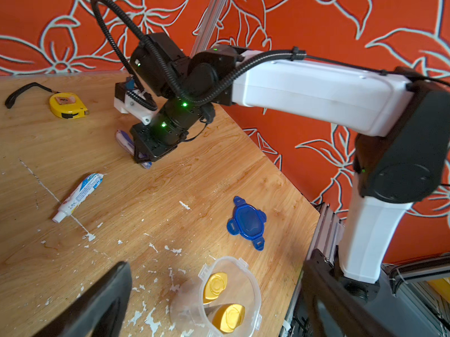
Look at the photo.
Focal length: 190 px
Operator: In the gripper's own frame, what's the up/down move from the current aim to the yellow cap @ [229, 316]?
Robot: down 16.5 cm
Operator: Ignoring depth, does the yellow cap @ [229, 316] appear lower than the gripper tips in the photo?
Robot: yes
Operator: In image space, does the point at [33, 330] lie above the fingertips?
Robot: no
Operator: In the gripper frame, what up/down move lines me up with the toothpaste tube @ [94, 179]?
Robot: down 9.1 cm
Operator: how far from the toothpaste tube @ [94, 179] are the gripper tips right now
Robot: 33.1 cm
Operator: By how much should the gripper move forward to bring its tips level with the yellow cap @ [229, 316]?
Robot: 6.0 cm
